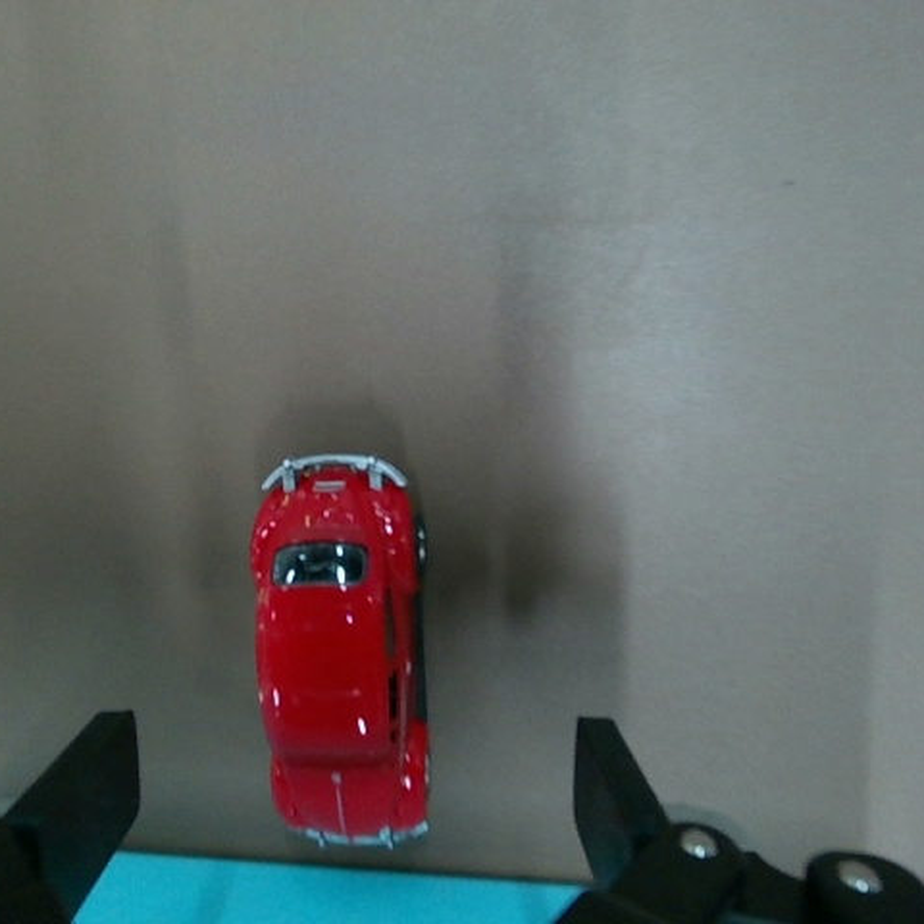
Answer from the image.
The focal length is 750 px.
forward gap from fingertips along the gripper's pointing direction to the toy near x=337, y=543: 2.7 centimetres
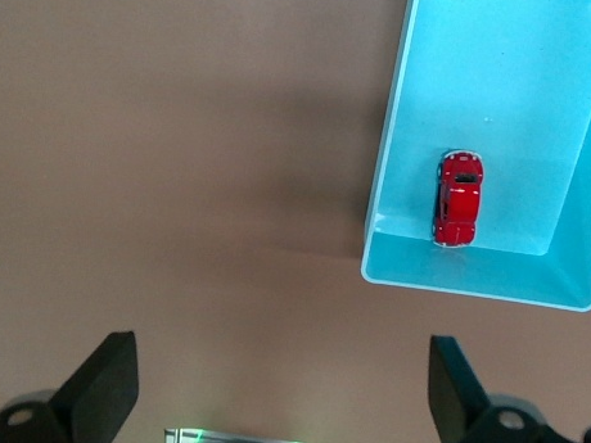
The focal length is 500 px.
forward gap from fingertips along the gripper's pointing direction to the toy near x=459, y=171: 37.5 centimetres
